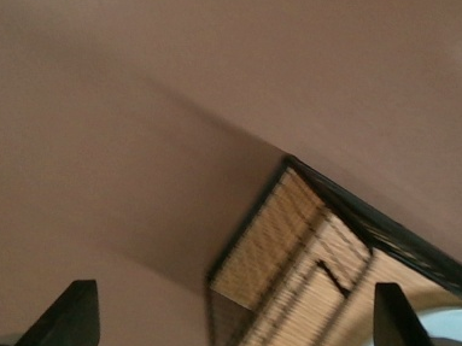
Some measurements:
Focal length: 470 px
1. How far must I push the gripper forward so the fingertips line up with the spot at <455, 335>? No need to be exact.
7 in.
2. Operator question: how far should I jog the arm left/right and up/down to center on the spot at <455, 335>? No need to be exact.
Right 6 in, down 4 in.
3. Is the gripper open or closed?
The gripper is open.
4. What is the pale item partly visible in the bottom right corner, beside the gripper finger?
A light blue, rounded object
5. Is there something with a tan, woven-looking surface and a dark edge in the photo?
Yes, there is a tan, woven-looking item with a dark edge.
